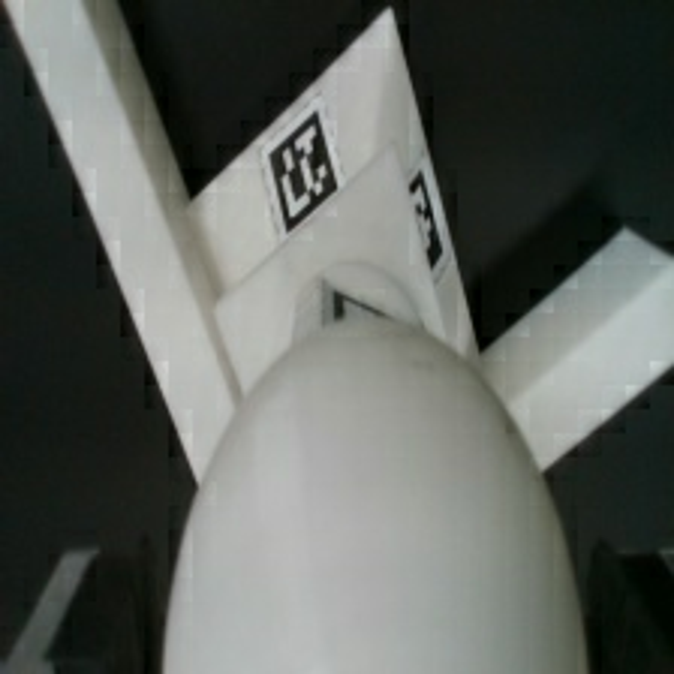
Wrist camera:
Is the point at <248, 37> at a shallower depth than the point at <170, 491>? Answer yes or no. yes
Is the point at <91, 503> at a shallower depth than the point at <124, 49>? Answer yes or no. no
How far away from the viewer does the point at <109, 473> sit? approx. 205 mm
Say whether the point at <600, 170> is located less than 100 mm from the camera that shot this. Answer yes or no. no
